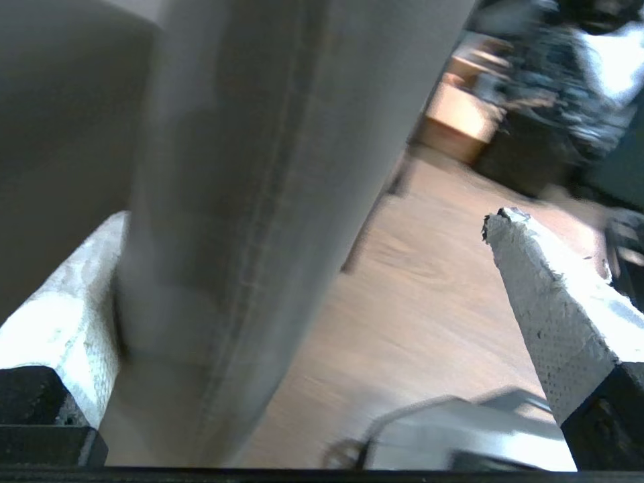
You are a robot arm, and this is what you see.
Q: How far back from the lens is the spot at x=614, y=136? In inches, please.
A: The camera is 55.1 in from the spot at x=614, y=136.
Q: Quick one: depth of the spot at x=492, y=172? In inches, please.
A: Approximately 59.4 in.
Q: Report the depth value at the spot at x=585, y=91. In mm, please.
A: I'd say 1372 mm.
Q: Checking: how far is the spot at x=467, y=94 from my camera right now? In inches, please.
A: Looks like 59.2 in.
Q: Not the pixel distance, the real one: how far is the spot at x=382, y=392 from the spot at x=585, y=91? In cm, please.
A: Roughly 110.9 cm.
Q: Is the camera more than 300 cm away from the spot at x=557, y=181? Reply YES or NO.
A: NO
